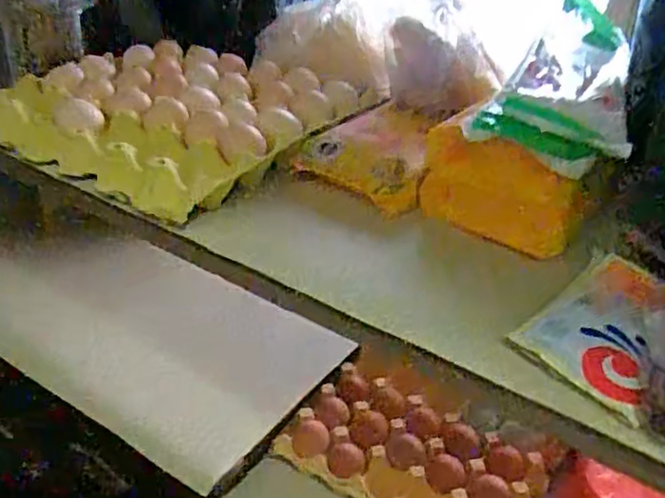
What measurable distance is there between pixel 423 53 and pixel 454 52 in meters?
0.03

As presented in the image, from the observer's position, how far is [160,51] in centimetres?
71.8

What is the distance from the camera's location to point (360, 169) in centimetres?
54.8

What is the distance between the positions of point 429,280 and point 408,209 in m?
0.06

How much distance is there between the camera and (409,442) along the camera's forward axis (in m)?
0.77

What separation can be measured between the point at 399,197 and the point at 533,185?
0.341ft

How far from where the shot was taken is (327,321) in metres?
0.46

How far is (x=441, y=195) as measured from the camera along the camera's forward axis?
0.52 metres

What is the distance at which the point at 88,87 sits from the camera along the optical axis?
64.0cm

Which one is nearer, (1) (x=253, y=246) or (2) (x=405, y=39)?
(1) (x=253, y=246)

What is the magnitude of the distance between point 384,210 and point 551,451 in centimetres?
41.1

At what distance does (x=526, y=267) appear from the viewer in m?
0.49

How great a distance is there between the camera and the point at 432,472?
0.75 m

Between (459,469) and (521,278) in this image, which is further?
(459,469)

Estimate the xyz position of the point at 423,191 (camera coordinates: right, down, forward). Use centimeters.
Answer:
(7.1, -4.5, 52.7)

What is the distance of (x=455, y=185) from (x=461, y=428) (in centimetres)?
38.7

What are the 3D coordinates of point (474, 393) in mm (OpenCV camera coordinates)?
(166, 168, 806)

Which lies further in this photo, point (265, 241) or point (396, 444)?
point (396, 444)

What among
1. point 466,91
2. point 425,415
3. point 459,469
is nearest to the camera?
point 466,91

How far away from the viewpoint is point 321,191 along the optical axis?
545 mm

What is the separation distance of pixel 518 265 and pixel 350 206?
0.14 metres

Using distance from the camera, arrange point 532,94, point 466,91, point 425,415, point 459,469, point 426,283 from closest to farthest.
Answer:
point 532,94 → point 426,283 → point 466,91 → point 459,469 → point 425,415

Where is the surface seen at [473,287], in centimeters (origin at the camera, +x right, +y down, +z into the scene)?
(10.3, 2.7, 49.6)
